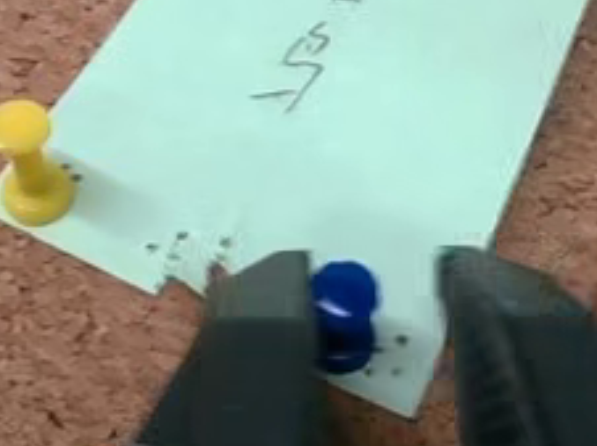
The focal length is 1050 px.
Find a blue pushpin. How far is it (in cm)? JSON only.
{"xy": [344, 307], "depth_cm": 9.8}
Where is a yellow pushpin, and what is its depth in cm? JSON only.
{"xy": [25, 157], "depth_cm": 10.2}
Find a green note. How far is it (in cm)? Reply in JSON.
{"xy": [350, 59], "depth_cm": 12.5}
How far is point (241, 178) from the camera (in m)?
0.11
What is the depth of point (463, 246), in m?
0.11
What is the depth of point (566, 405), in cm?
7.1
